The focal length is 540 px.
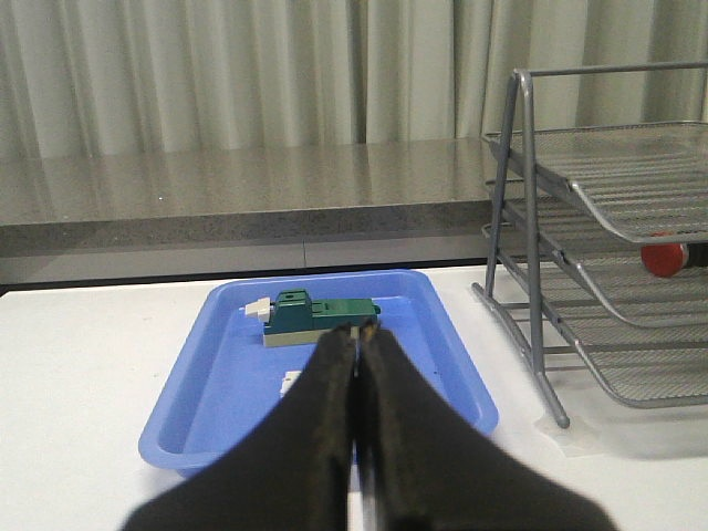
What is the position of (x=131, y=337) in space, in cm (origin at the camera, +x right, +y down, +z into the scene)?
(-25.2, 10.9, 61.4)

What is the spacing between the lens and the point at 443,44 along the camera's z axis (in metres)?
1.238

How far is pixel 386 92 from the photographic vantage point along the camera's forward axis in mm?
1297

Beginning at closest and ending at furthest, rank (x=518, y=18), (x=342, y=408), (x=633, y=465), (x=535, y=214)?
1. (x=342, y=408)
2. (x=633, y=465)
3. (x=535, y=214)
4. (x=518, y=18)

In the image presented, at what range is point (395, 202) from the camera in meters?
0.746

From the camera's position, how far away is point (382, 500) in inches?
2.74

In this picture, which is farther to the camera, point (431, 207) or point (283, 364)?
point (431, 207)

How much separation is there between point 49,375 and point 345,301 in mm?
307

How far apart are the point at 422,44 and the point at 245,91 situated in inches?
16.71

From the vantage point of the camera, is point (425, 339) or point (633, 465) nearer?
point (633, 465)

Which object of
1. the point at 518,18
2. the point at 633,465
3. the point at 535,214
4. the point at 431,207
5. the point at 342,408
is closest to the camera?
the point at 342,408

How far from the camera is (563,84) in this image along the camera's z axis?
128.5 centimetres

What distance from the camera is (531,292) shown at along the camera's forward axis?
469 mm

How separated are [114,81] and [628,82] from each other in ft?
3.940

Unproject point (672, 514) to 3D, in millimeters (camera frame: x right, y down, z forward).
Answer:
(200, 173, 344)

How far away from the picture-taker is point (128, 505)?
37.8cm

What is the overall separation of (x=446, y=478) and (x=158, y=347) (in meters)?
0.576

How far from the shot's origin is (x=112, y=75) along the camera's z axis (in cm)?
124.3

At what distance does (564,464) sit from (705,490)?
0.088 metres

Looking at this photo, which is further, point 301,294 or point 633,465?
point 301,294

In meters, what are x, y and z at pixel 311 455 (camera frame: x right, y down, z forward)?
(-0.006, 0.028, 0.071)

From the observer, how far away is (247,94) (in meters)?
1.291

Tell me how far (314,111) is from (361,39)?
0.648 feet
